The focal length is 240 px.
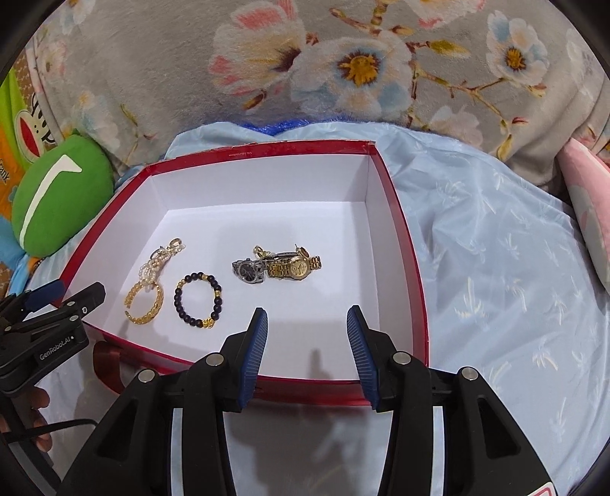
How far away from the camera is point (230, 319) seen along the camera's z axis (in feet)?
0.70

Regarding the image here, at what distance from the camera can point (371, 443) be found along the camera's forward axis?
132 mm

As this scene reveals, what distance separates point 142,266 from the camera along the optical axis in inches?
10.43

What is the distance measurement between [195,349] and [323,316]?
0.414 feet

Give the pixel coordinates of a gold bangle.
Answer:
[145,301]

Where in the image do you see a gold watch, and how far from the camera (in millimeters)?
(294, 267), 233 millimeters

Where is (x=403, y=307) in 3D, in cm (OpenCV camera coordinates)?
(6.5, 3.4, 14.7)

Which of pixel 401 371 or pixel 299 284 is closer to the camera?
pixel 401 371

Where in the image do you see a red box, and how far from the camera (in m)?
[410,267], 0.140 m

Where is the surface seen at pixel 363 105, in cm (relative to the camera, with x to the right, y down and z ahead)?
(10.3, -27.1, 35.6)

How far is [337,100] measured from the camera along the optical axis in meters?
0.35

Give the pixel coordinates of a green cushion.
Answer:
[57, 198]

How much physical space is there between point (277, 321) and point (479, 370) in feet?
0.65

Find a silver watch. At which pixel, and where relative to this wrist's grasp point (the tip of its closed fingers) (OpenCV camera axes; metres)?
[248, 271], offset (-0.060, -0.021, 0.107)

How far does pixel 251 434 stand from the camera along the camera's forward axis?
0.466 feet

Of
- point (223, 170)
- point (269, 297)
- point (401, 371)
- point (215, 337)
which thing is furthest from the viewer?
point (223, 170)

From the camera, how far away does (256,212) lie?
305 millimetres

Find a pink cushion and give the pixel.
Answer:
(587, 214)

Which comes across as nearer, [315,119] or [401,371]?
[401,371]

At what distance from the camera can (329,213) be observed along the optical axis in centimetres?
29.2

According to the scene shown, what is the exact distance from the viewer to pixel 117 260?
0.24 m

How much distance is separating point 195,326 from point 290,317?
9.7cm

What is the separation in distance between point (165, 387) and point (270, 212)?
26.0 cm
